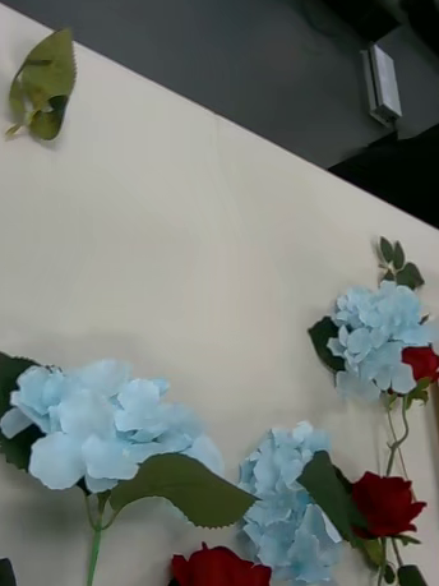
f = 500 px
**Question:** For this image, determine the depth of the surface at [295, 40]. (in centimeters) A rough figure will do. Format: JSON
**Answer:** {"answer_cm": 230}

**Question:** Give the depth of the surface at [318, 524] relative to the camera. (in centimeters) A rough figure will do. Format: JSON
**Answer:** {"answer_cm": 41}

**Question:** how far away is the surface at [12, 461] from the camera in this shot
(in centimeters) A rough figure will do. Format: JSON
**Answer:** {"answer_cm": 32}

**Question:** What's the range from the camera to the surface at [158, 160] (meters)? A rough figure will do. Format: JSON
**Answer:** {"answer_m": 0.52}

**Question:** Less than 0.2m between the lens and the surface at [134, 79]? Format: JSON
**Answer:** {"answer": false}

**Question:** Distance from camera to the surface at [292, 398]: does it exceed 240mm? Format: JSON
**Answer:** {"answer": true}

